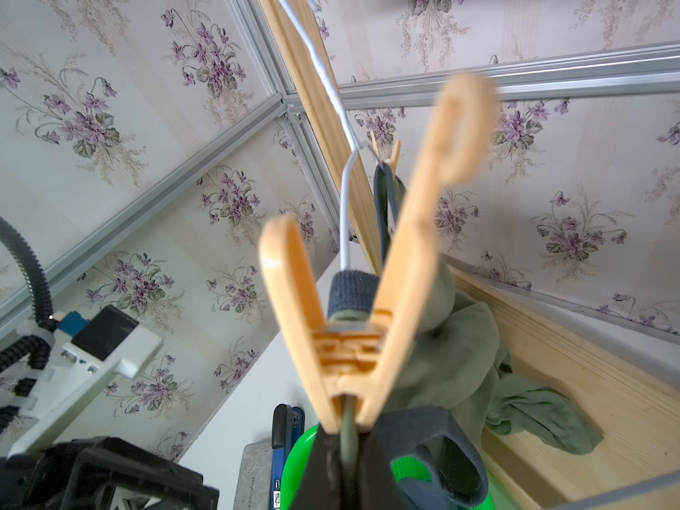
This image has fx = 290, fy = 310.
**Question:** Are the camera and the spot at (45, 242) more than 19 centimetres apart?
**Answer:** Yes.

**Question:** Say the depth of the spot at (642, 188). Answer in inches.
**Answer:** Roughly 14.3 inches from the viewpoint.

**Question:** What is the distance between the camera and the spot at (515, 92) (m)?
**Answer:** That's 0.348 metres.

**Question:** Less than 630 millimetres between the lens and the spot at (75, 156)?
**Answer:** Yes.

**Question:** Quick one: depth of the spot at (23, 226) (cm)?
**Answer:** It's 39.5 centimetres away.

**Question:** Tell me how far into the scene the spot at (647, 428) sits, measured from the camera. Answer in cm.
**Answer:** It's about 37.7 centimetres away.

